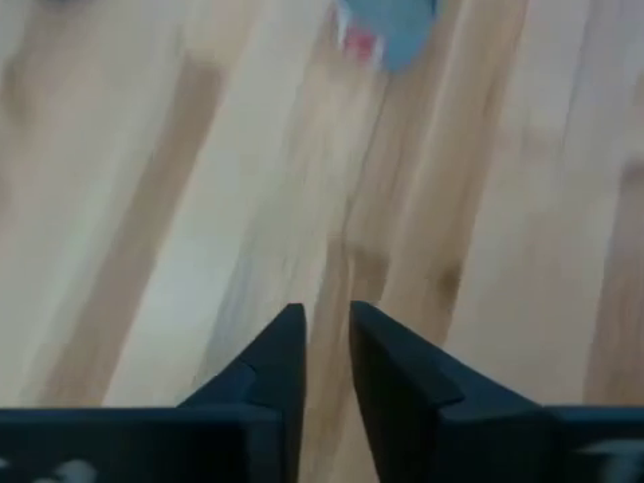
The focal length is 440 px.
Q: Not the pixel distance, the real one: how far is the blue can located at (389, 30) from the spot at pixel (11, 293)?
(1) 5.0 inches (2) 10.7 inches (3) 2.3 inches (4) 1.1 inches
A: (2) 10.7 inches
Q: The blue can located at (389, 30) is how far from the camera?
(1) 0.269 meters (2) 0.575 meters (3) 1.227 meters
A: (1) 0.269 meters
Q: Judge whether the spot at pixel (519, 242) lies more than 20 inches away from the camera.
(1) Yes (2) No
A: (2) No
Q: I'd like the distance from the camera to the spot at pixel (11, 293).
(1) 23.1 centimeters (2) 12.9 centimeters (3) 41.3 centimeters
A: (1) 23.1 centimeters
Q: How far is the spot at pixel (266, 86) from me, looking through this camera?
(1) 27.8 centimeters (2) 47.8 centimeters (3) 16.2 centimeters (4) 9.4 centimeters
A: (1) 27.8 centimeters
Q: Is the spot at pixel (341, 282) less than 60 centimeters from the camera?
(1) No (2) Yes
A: (2) Yes
